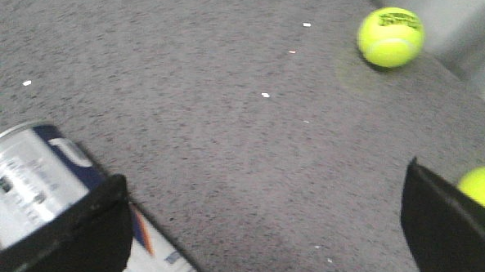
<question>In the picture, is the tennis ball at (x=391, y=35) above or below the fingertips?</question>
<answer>The tennis ball at (x=391, y=35) appears above the fingertips in the picture.</answer>
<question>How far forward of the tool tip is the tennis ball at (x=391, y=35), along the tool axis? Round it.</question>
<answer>31 centimetres from the fingertips.</answer>
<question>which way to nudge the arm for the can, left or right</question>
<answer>I'd say left.</answer>
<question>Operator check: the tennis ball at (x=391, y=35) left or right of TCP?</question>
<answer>It's right for the tennis ball at (x=391, y=35).</answer>
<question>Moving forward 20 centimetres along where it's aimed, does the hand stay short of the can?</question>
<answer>No.</answer>
